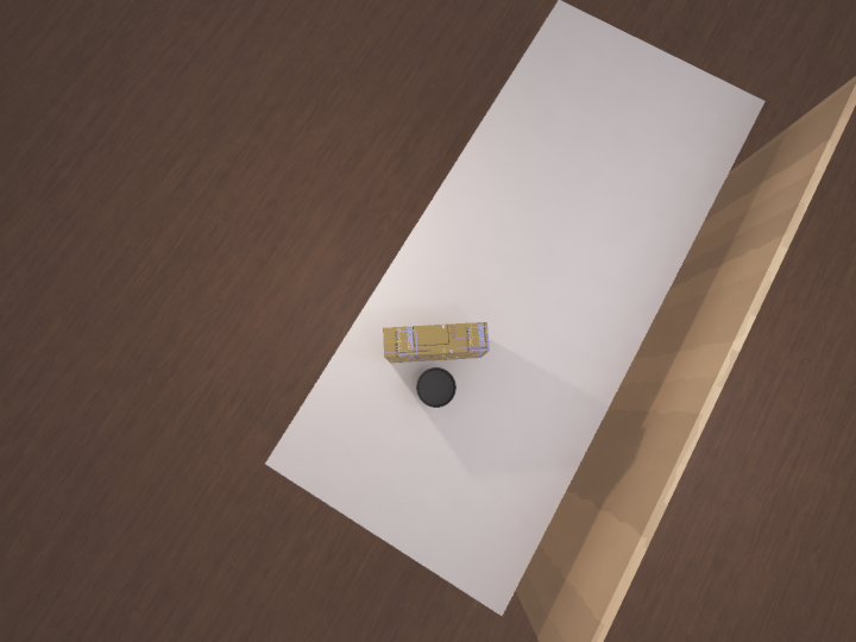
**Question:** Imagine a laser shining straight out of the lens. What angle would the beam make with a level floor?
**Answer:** 80 degrees

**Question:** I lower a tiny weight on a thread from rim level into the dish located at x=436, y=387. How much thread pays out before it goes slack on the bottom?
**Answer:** 2.9 cm

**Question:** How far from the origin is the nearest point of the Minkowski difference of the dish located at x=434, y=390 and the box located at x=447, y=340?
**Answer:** 2.0 cm

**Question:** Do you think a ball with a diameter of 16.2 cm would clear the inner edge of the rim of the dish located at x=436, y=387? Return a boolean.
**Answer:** false

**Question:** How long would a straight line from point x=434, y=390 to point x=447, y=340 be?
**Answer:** 19.4 cm

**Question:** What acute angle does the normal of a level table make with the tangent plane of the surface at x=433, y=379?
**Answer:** 89 degrees

